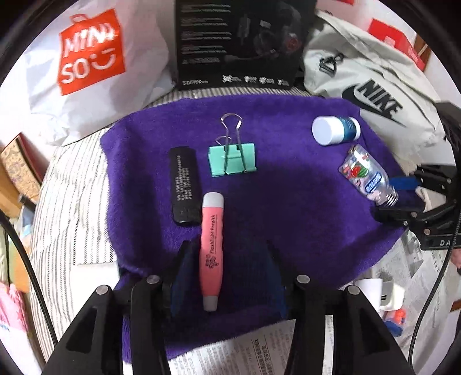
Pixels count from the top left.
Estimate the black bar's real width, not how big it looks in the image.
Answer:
Around 2.5 centimetres, I'd say.
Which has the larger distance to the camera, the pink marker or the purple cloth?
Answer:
The farther one is the purple cloth.
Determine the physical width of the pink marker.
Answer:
1.6 centimetres
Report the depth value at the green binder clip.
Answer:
15.7 centimetres or so.
